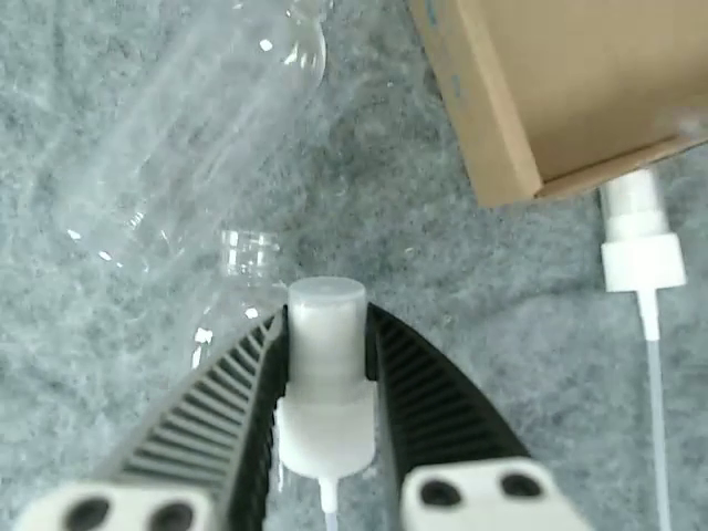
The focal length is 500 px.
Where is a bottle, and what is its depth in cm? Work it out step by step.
Location: (153, 190)
Opposite edges: (149, 76), (257, 170)
Size in pixels = sqrt((257 - 149)^2 + (170 - 76)^2) = 143 px
True size ≈ 4.8 cm
Depth = focal length * true size / size in pixels = 500 * 4.8 / 143 = 16.8 cm
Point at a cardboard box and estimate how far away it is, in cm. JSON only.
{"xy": [569, 94], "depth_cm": 16.4}
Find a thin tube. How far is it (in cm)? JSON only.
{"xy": [653, 345], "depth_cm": 16.5}
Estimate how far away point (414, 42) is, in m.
0.163
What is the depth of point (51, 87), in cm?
17.3
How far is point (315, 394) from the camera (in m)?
0.125
